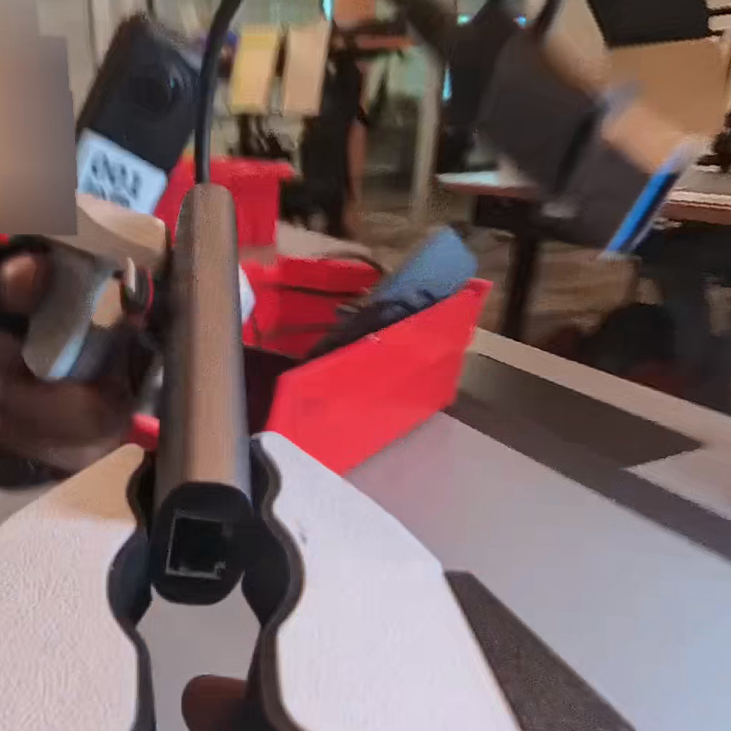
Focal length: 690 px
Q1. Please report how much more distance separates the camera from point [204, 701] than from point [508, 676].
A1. 177 millimetres more distance.

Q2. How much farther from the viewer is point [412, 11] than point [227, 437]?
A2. 80 millimetres, approximately.

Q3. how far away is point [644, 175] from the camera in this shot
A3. Its depth is about 169 millimetres.

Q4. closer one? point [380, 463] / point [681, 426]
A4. Point [380, 463] is in front.

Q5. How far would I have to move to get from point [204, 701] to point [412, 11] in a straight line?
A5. About 238 millimetres.

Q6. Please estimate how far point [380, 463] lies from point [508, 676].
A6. Just about 440 millimetres.

